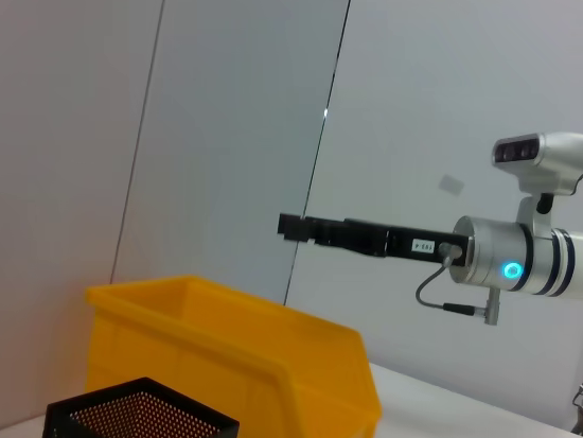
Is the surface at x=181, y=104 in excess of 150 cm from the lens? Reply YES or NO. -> NO
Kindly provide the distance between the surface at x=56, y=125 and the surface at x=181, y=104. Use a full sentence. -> As the crow flies, the surface at x=56, y=125 to the surface at x=181, y=104 is 15.5 cm.
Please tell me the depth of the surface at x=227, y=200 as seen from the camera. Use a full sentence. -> From the viewpoint of this photo, the surface at x=227, y=200 is 74.3 cm away.
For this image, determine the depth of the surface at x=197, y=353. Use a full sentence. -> The photo places the surface at x=197, y=353 at a depth of 47.1 cm.
